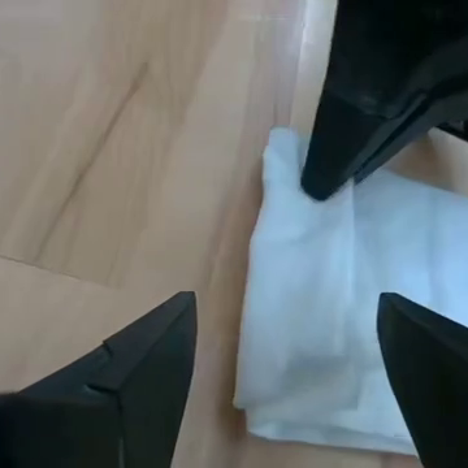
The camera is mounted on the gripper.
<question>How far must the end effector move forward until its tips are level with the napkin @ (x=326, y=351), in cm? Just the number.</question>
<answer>1.9</answer>
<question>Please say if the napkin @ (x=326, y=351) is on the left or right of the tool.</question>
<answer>right</answer>
